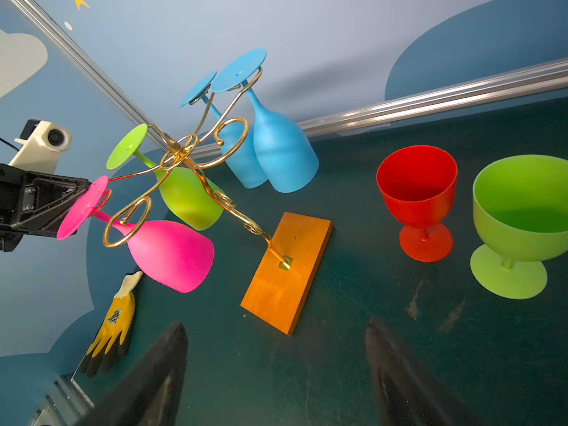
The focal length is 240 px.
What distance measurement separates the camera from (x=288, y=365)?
0.412m

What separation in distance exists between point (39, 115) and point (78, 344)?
0.645 meters

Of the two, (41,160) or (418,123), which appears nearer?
(41,160)

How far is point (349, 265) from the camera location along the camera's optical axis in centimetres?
45.3

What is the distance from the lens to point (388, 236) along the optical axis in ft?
1.467

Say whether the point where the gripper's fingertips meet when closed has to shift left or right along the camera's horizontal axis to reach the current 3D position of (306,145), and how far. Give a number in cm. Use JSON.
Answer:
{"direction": "right", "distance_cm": 3.6}

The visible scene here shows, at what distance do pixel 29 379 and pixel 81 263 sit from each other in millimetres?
293

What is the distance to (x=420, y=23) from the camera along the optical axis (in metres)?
0.405

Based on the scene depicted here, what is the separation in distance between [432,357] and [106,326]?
754 millimetres

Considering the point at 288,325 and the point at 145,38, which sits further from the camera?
the point at 145,38

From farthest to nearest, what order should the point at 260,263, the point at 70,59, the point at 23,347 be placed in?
the point at 70,59 → the point at 23,347 → the point at 260,263

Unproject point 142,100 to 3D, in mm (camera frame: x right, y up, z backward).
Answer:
(-485, 360, -770)

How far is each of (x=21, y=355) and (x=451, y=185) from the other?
40.25 inches

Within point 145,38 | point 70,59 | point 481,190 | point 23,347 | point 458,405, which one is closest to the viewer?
point 458,405

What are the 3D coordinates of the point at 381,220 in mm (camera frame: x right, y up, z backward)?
(183, -13, -469)

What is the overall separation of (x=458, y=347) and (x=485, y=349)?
1.09 inches

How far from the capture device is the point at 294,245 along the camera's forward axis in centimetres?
50.8

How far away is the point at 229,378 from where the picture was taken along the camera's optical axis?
444mm

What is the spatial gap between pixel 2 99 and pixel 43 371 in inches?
27.43

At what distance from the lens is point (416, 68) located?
465 mm

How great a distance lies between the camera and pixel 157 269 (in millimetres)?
288

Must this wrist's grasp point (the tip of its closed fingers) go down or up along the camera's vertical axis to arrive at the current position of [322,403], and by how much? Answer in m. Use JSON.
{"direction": "down", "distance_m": 0.211}

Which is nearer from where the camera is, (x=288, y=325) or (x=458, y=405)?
(x=458, y=405)

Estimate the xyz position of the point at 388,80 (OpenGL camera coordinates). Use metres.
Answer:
(0.215, 0.258, -0.496)

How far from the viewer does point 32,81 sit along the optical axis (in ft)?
1.985

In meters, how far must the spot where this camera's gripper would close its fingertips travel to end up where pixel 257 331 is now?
0.407

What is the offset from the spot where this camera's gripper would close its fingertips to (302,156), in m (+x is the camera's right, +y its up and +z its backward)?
(0.031, 0.121, -0.239)
